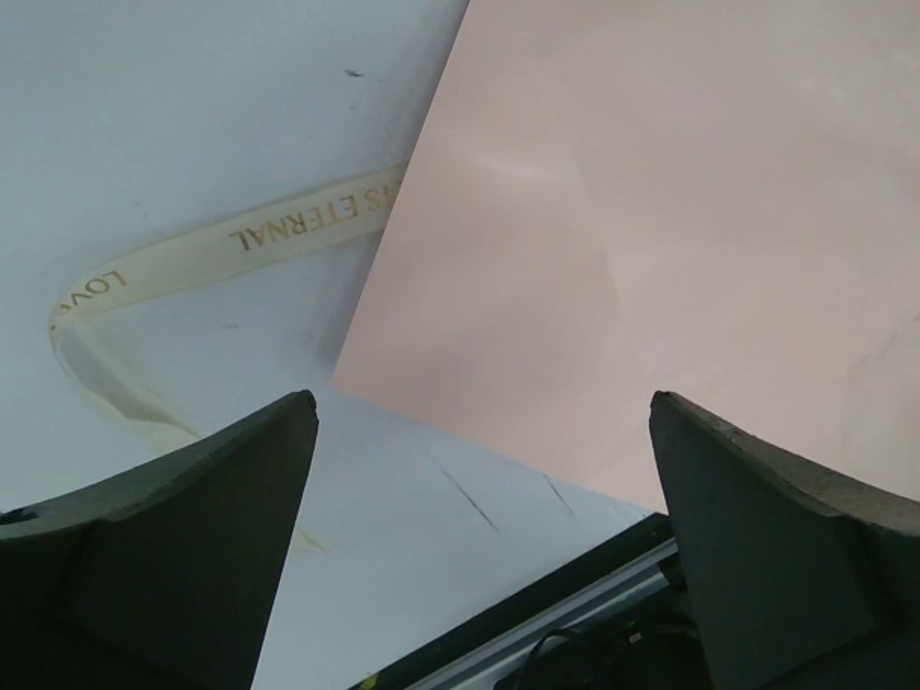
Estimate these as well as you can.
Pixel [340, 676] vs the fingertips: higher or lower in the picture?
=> Lower.
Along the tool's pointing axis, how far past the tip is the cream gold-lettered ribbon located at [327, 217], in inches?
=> 4.7 in.
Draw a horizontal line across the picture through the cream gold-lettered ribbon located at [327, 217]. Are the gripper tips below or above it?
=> Below.
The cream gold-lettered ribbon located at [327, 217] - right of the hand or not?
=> No.
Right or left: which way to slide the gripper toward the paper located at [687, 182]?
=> Right.
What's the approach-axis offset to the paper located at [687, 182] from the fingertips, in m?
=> 0.132 m.
